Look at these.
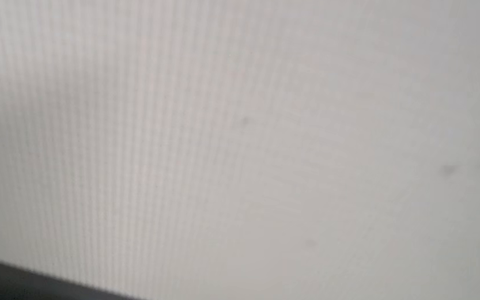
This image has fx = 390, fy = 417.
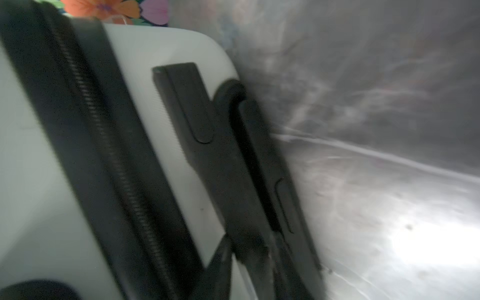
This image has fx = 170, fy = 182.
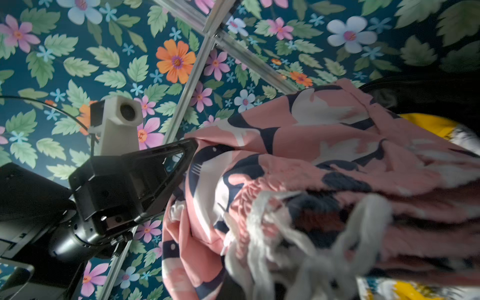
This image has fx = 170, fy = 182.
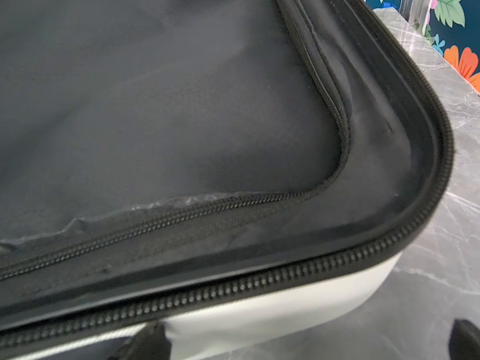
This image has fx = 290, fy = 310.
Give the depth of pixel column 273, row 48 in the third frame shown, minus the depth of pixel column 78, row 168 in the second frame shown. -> 42.1 cm
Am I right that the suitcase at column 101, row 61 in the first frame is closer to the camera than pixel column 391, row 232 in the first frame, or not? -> yes
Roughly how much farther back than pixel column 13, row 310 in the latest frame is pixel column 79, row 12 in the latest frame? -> 14.0 cm
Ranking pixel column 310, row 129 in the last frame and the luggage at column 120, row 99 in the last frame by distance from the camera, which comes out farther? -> the luggage at column 120, row 99 in the last frame
